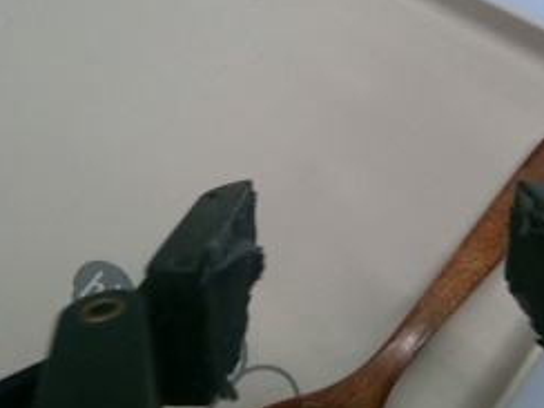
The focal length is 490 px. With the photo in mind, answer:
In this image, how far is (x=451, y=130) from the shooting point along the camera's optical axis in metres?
0.176

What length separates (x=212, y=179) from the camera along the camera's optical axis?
0.186m

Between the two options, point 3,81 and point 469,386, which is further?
point 3,81

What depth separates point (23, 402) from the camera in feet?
0.230

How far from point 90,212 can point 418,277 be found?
121 mm

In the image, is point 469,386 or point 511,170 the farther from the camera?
point 511,170

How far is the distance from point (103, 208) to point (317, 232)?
0.081 metres

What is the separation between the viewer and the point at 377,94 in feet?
0.622

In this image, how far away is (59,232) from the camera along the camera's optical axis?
0.618 feet

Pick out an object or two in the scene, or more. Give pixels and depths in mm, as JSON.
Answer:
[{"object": "wooden spoon", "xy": [451, 290], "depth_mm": 146}]

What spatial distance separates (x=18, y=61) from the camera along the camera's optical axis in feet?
0.769

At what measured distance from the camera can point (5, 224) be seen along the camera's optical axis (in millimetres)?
195

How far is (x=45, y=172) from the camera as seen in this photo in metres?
0.202

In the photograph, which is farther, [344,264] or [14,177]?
[14,177]

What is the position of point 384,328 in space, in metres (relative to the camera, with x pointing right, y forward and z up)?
(0.036, 0.150, -0.039)

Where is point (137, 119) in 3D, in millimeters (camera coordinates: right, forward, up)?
(-54, 207, 35)

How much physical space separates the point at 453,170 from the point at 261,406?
10.2 centimetres

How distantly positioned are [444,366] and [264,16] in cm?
16.6
